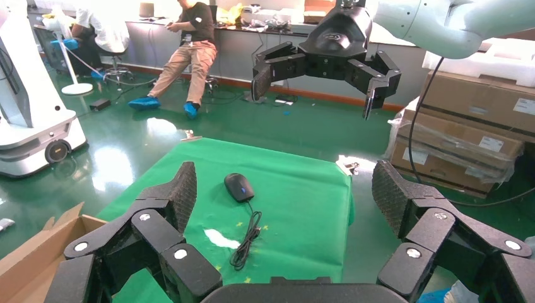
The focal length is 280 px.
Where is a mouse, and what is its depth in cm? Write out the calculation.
Position in the image: (236, 182)
Edge pixels: (229, 192), (248, 182)
Span in pixels = √((248 - 229)² + (192 - 182)²) = 21 px
Real span ≈ 5.7 cm
Distance from the camera = focal length · real span / span in pixels = 280 · 5.7 / 21 = 76.0 cm
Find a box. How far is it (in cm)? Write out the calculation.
Position in the image: (485, 103)
Edge pixels: (477, 127), (491, 78)
Span in pixels = √((491 - 477)² + (127 - 78)²) = 51 px
Real span ≈ 28.6 cm
Distance from the camera = focal length · real span / span in pixels = 280 · 28.6 / 51 = 157.0 cm
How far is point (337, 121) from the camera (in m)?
2.83
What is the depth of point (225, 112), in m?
2.89
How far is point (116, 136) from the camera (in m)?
2.40
